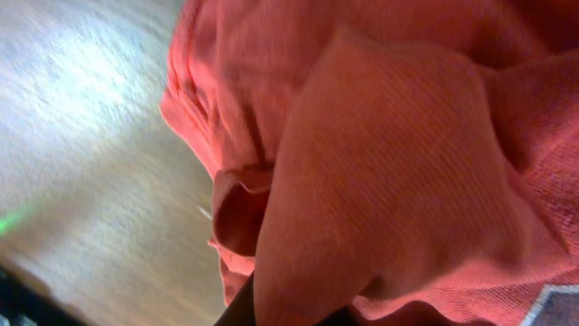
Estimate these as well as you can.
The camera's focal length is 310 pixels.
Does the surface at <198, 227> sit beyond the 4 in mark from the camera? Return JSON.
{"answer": true}

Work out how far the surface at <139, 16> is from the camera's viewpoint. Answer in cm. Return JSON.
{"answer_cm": 13.6}

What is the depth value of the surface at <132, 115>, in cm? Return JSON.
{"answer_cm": 16.4}

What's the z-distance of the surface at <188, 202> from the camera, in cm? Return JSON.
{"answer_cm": 18.1}

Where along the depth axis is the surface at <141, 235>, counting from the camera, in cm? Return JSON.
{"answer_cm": 21.1}

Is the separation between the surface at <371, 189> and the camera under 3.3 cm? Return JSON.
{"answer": false}

